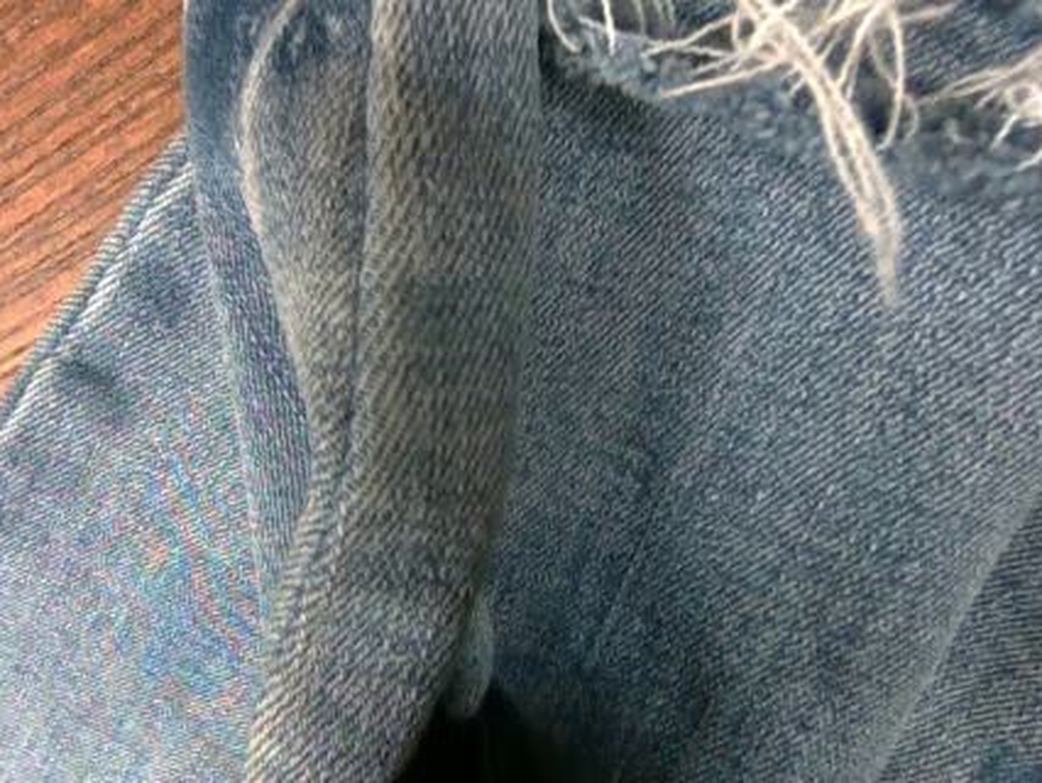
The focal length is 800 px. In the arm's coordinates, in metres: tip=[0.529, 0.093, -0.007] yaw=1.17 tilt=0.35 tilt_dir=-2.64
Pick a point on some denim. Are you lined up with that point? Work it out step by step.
Denim: pixel (483, 412)
Spot straight below the gripper: (464, 711)
Offset right in the picture ≈ 0.002 m
Offset up in the picture ≈ 0.038 m
Picture right, in the arm's axes = (cos(yaw), sin(yaw)) = (cos(1.17), sin(1.17)) = (0.390, 0.921)
Picture up, in the arm's axes = (-sin(yaw), cos(yaw)) = (-0.921, 0.390)
Move = offset right × picture right + offset up × picture up = 0.002 × (0.390, 0.921) + 0.038 × (-0.921, 0.390) = (-0.034, 0.017) m
Target = tip + move = (0.529, 0.093) + (-0.034, 0.017) = (0.495, 0.110) m
Length of the move = √((-0.034)² + 0.017²) = 0.038 m
Lined up (within 0.02 m)? 0.038 ≥ 0.02, so no
